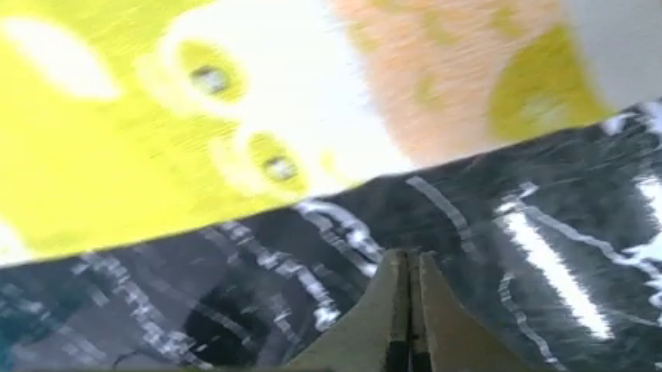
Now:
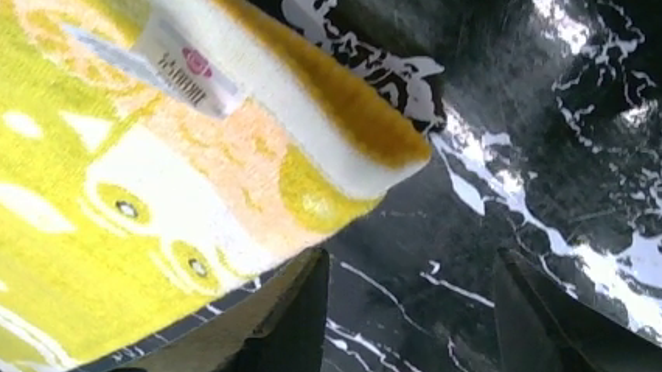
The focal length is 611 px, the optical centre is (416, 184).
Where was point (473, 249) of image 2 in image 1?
[587, 173]
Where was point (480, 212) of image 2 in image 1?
[615, 131]
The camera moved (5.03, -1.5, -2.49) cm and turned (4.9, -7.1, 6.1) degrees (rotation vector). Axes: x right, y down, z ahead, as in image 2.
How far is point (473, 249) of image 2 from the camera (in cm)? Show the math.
Same point in image 1: (587, 173)
Lens distortion: small
Without the rotation = (587, 173) rotated by (-4.9, 7.1, -6.1) degrees = (673, 203)
Shift in x = 673 - 473 = 200 px
Pixels from centre = 673 - 416 = 257 px
Depth = (focal length * move right - pixels from centre * move ahead) / shift = (611 * 5.03 - 257 * (-2.49)) / 200 = (3073.33 - (-639.93)) / 200 = 3713.26 / 200 = 18.6 cm
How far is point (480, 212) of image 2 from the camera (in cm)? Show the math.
Same point in image 1: (615, 131)
Lens distortion: small
Without the rotation = (615, 131) rotated by (-4.9, 7.1, -6.1) degrees = (697, 156)
Shift in x = 697 - 480 = 217 px
Pixels from centre = 697 - 416 = 281 px
Depth = (focal length * move right - pixels from centre * move ahead) / shift = (611 * 5.03 - 281 * (-2.49)) / 217 = (3073.33 - (-699.69)) / 217 = 3773.02 / 217 = 17.4 cm
